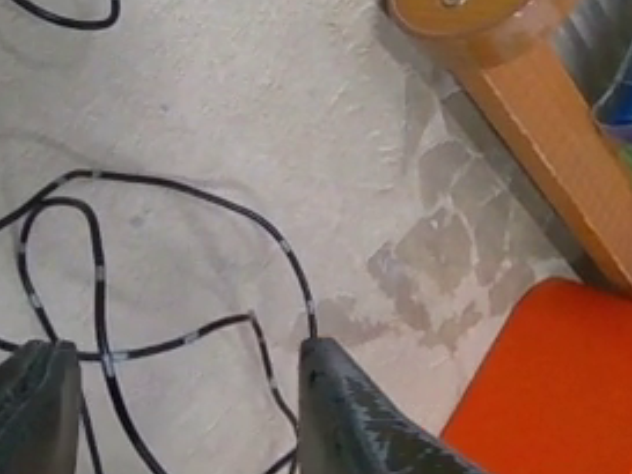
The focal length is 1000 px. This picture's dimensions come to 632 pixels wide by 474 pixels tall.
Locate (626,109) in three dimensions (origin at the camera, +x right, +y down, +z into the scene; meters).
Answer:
(0.073, -0.031, 0.242)

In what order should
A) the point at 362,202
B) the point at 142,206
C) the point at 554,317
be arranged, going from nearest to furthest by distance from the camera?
the point at 142,206, the point at 362,202, the point at 554,317

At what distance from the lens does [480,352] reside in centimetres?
28.5

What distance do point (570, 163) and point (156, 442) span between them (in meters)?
0.12

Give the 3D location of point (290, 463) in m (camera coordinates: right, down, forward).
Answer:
(-0.007, 0.055, 0.244)

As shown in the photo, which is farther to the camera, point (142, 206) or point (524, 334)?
point (524, 334)

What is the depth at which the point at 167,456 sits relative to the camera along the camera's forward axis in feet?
0.71

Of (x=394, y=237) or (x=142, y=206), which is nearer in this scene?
(x=142, y=206)

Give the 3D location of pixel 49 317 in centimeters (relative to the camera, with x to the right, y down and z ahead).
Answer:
(-5.1, 1.5, 18.6)

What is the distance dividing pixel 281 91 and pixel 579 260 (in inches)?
5.22

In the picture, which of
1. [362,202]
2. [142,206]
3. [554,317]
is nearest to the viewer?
[142,206]

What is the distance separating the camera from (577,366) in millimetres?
271

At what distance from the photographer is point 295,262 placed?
22.6cm

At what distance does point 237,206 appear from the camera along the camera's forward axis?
207mm

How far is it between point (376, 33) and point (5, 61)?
3.54 inches

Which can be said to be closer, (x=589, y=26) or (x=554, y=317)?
(x=589, y=26)

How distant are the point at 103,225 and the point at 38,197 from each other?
1.6 cm

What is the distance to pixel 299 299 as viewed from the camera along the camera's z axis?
0.757ft

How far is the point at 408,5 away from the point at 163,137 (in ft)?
0.20

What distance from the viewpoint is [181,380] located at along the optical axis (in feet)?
0.70

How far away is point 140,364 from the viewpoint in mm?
204

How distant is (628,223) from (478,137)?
0.158 feet

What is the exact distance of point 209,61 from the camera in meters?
0.20
